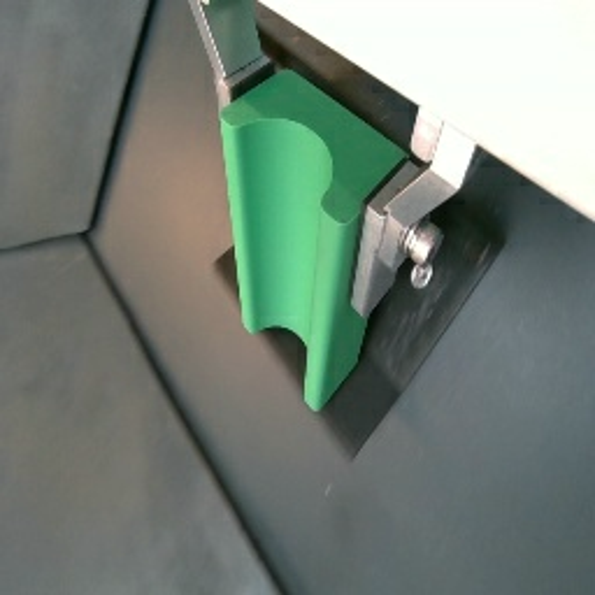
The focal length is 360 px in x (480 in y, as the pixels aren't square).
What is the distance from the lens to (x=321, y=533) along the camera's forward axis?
0.244m

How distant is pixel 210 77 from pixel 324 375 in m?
0.194

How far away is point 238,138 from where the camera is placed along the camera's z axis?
12.9cm

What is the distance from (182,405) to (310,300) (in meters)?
0.181

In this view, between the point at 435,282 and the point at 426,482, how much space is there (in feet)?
0.281

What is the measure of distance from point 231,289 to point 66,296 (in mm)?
220

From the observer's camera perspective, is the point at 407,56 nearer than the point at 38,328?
Yes

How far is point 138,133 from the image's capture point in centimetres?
31.6

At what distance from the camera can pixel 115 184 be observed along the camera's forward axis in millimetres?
341

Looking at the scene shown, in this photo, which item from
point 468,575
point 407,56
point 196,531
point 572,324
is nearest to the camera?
point 407,56

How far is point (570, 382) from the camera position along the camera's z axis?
16.3cm

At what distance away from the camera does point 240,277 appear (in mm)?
178

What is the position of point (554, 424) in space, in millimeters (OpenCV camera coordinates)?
(123, 45, 168)

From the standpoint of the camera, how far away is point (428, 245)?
105mm

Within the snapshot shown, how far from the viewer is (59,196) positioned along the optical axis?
1.135 feet

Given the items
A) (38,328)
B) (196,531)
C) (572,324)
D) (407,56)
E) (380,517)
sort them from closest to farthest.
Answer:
(407,56), (572,324), (380,517), (196,531), (38,328)

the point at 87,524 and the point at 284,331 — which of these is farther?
the point at 87,524

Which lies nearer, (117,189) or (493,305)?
(493,305)

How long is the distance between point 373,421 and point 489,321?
7.0 centimetres

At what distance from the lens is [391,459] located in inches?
8.38

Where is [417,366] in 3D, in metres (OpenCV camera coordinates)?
(0.068, 0.028, 0.194)

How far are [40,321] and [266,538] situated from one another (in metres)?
0.257

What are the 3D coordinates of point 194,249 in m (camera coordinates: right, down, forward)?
(-0.077, -0.029, 0.290)
